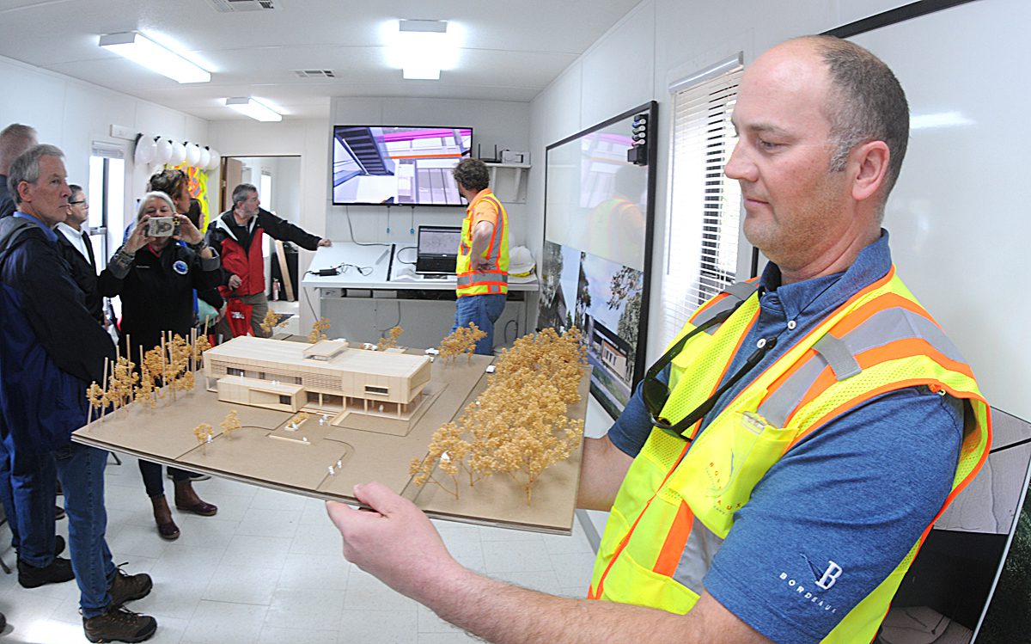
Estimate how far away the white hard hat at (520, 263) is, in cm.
664.1
